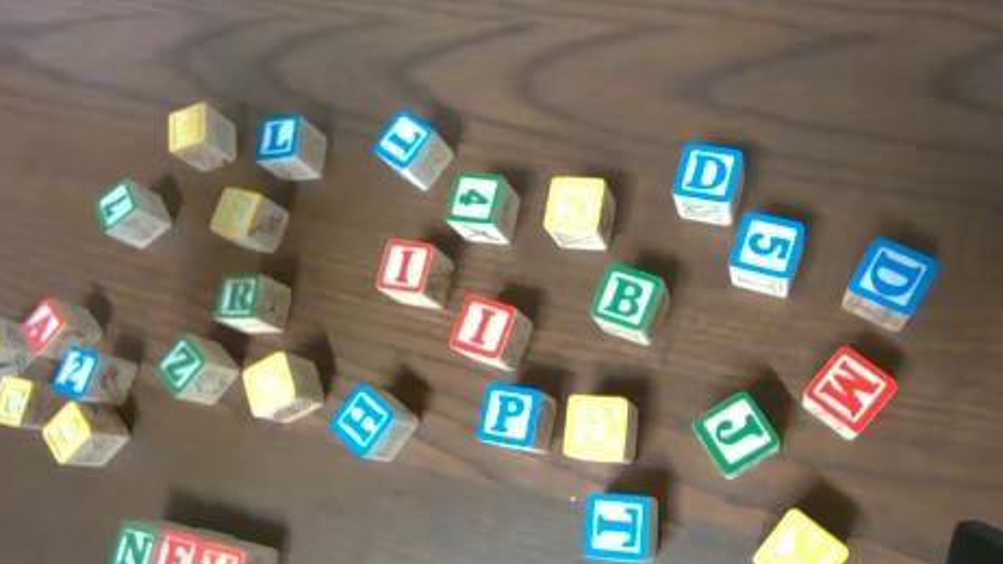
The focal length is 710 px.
width of the block at (x=895, y=274) in scene - 30 millimeters.
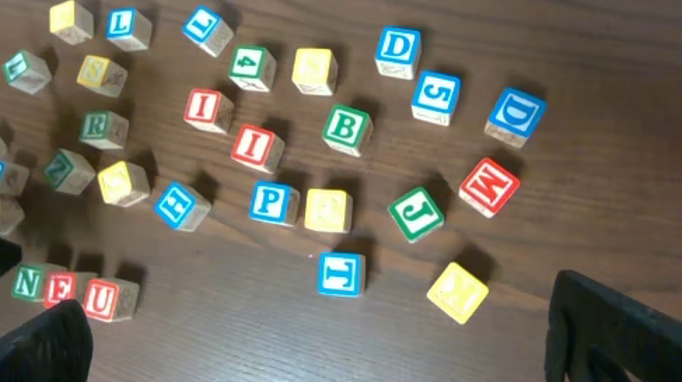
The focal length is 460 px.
width of the yellow cube at (x=458, y=293) in scene - 31 millimeters.
